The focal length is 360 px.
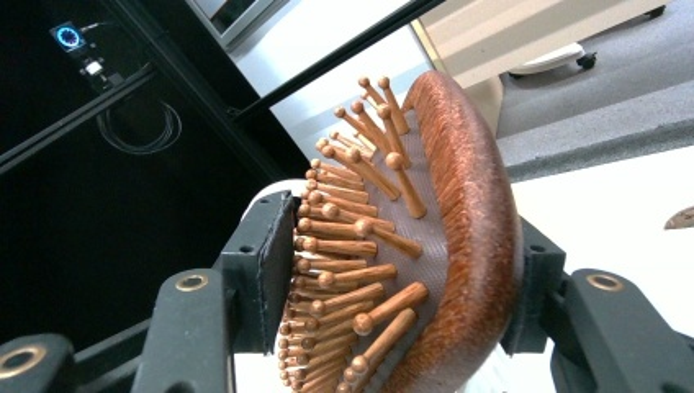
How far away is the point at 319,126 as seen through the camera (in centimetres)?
159.3

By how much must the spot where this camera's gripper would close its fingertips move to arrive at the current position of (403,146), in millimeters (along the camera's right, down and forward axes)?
(8, -21, -9)

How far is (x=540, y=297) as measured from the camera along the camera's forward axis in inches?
3.14

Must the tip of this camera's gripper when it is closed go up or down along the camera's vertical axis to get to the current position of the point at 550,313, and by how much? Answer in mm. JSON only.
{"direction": "down", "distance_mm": 19}

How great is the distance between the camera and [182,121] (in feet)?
4.436

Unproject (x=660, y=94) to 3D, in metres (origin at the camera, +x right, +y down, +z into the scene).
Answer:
(1.010, -0.327, 1.135)

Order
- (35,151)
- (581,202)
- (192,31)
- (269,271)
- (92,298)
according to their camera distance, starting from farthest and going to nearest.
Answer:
(192,31) → (92,298) → (35,151) → (581,202) → (269,271)

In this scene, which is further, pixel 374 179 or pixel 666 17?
pixel 666 17

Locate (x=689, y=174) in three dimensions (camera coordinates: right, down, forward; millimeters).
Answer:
(237, -15, 244)

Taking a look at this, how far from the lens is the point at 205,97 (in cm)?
130.8

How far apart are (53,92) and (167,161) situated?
15.09 inches

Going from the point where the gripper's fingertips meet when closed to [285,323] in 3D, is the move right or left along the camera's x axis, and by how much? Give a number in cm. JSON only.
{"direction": "left", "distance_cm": 2.5}

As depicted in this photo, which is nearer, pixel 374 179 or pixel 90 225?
pixel 374 179

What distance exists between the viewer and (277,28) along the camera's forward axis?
4.378ft

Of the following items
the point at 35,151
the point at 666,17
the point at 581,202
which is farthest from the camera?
the point at 666,17

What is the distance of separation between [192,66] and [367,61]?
64.0 centimetres

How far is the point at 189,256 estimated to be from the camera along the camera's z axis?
133.3cm

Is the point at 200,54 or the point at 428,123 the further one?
the point at 200,54

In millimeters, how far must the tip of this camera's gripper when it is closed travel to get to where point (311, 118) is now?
1516

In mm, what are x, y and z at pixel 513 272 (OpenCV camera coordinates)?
(32, 14, 67)

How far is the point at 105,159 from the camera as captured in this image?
118.6 cm

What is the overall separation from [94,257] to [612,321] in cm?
137.5

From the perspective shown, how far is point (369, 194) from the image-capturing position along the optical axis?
0.123 metres

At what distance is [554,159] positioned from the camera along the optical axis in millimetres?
1203

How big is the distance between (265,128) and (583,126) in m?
1.150

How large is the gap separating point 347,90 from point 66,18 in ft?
3.133
